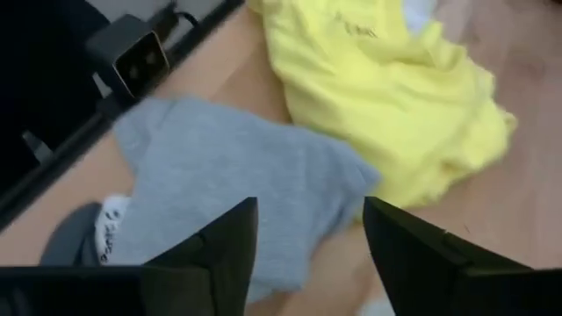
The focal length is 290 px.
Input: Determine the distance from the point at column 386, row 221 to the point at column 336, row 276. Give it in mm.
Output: 133 mm
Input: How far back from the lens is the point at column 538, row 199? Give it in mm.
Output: 254 mm
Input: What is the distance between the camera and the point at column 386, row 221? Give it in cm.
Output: 8.6 cm
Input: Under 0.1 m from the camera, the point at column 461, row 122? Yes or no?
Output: no
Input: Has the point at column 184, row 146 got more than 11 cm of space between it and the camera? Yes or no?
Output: yes
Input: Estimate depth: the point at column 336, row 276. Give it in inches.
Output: 7.9 in
